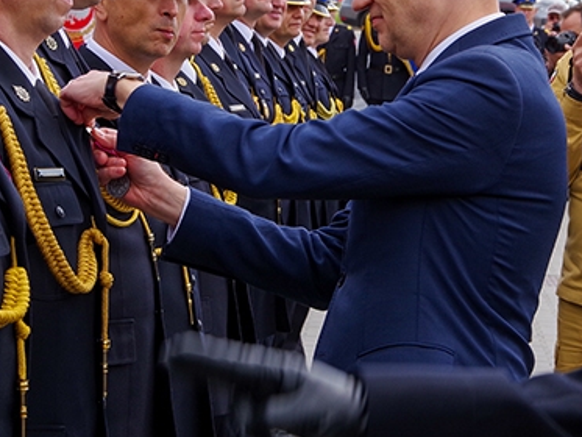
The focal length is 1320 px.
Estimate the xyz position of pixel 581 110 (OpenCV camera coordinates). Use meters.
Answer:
(1.22, -0.45, 5.47)

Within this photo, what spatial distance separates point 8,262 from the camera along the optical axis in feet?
10.9

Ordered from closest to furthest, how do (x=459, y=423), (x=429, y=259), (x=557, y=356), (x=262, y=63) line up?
(x=459, y=423), (x=429, y=259), (x=557, y=356), (x=262, y=63)

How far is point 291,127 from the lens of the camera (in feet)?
11.6

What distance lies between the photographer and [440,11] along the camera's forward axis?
141 inches

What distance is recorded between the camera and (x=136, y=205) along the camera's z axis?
13.0 ft

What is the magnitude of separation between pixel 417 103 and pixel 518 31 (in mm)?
439

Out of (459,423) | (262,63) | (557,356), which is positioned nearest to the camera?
(459,423)

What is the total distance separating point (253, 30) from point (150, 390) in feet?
20.9

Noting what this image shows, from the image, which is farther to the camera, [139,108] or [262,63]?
[262,63]

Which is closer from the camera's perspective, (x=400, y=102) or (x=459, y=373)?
(x=459, y=373)

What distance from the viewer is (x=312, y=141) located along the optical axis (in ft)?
11.3

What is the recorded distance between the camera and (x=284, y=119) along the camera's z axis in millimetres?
9338

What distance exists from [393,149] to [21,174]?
1.03 metres

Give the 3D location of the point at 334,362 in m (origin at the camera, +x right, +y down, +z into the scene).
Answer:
(0.11, 0.37, 3.42)

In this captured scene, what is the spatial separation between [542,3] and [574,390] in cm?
4625

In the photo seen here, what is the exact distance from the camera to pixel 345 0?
3335cm

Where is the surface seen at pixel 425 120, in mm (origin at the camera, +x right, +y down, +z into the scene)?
(344, -249, 3365)

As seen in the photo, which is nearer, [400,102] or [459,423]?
[459,423]

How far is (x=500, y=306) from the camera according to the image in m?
3.44

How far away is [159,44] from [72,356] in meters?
1.80

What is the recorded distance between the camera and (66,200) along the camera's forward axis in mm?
3814

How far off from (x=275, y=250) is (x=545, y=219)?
0.81 m
